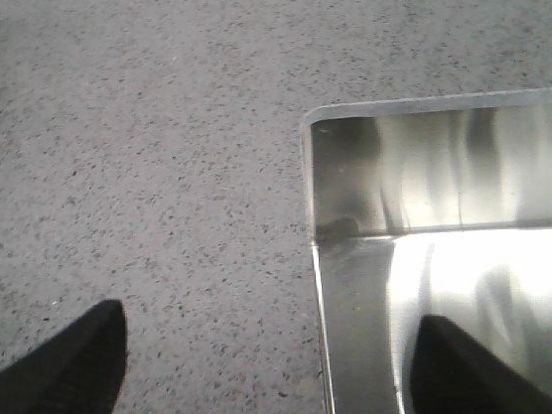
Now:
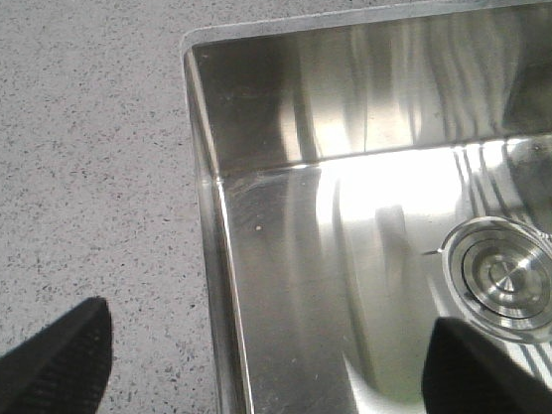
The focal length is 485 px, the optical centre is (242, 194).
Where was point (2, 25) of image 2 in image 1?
[92, 88]
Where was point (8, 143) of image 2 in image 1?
[95, 254]
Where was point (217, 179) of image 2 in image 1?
[312, 243]
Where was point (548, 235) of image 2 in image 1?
out of view
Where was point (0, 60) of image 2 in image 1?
[89, 136]
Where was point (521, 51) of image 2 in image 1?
out of view
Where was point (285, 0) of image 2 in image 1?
[436, 71]
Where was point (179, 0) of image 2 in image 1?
[300, 64]
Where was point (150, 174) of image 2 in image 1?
[262, 317]
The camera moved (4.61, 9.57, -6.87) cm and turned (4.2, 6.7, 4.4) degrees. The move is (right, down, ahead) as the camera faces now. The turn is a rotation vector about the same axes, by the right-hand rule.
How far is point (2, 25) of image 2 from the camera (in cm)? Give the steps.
In image 1: (92, 88)
Lens distortion: small
Without the rotation = (92, 88) rotated by (-4.2, -6.7, -4.4) degrees = (23, 135)
Shift in y = 135 - 25 = 110 px
Pixels from centre = 135 - 194 = -59 px
Depth = (focal length · move down - pixels from centre · move ahead) / shift = (485 · 9.57 - (-59) · (-6.87)) / 110 = (4641.45 - 405.33) / 110 = 4236.12 / 110 = 38.5 cm
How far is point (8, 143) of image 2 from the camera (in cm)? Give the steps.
In image 1: (95, 254)
Lens distortion: small
Without the rotation = (95, 254) rotated by (-4.2, -6.7, -4.4) degrees = (35, 308)
Shift in y = 308 - 143 = 165 px
Pixels from centre = 308 - 194 = 114 px
Depth = (focal length · move down - pixels from centre · move ahead) / shift = (485 · 9.57 - 114 · (-6.87)) / 165 = (4641.45 - (-783.18)) / 165 = 5424.63 / 165 = 32.9 cm
